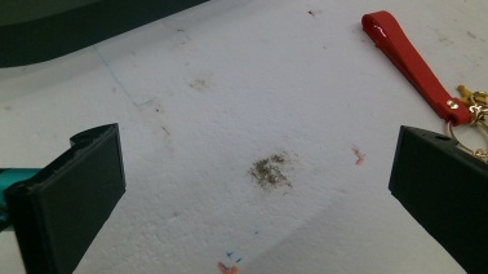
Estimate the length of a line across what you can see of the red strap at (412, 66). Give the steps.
Real size ≈ 10.4 cm
Endpoints: (370, 14), (459, 123)
Apparent size = √((459 − 370)² + (123 − 14)²) = 141 px
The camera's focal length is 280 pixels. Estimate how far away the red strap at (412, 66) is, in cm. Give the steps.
Depth = focal length × real size / apparent size = 280 × 10.4 / 141 = 20.7 cm
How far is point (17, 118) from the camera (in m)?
0.16
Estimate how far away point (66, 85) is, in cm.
17.6
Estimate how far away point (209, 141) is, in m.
0.16
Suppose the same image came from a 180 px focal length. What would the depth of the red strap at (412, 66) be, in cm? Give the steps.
Depth = focal length × real size / apparent size = 180 × 10.4 / 141 = 13.3 cm
